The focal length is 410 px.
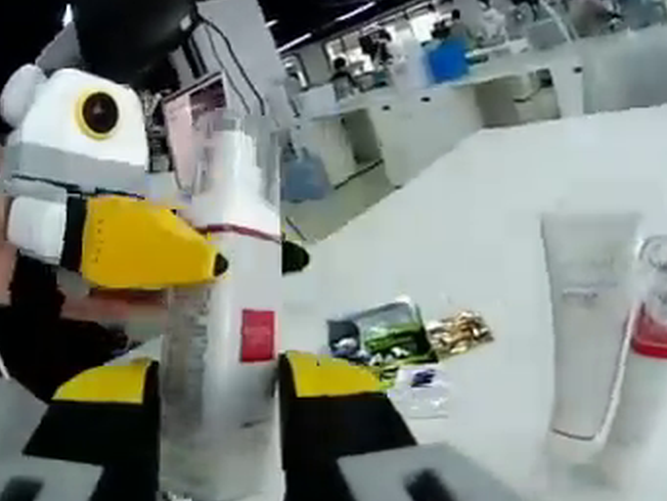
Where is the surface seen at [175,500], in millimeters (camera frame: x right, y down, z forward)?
(-121, 234, 306)

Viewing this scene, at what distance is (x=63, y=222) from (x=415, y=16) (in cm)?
605.0

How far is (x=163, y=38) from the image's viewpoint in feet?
1.759

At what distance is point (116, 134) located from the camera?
18.6 centimetres

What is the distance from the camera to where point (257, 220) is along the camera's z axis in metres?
0.118

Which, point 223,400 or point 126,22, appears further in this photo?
point 126,22

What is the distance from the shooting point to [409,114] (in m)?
2.816

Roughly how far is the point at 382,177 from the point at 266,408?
3.715 metres

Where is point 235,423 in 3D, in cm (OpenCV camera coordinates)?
(-2.4, 4.9, 10.6)

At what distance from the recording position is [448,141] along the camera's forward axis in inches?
106.33

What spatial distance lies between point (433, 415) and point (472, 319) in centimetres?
13.7

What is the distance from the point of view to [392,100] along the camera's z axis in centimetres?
288.5

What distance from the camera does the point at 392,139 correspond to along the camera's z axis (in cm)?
306.4

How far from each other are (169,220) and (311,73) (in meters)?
5.711

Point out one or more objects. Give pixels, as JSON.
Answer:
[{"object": "white tube", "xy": [585, 316]}]

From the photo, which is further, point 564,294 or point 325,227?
point 325,227

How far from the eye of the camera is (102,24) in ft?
2.242

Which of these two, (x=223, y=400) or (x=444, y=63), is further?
(x=444, y=63)
